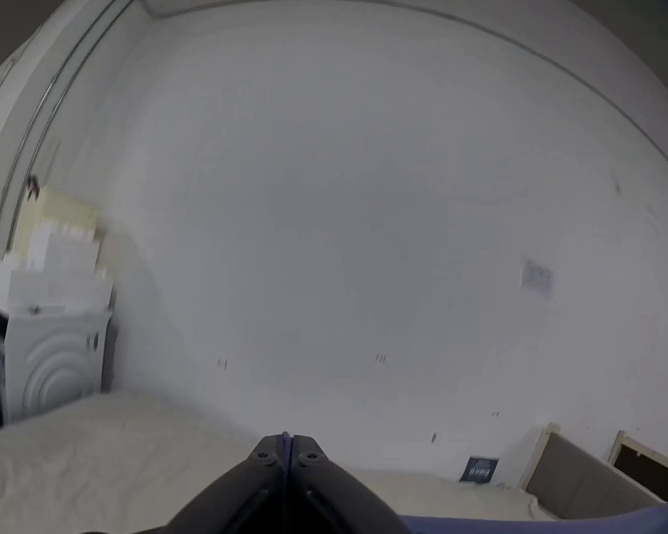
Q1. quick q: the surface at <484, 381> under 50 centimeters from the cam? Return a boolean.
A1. false

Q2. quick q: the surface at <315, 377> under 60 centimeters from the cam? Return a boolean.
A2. false

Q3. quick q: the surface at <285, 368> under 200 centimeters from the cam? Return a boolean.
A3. true

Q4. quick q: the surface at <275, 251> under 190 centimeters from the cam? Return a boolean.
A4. true

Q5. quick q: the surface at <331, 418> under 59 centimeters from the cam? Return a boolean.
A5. false

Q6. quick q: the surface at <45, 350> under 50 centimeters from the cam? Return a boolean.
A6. false

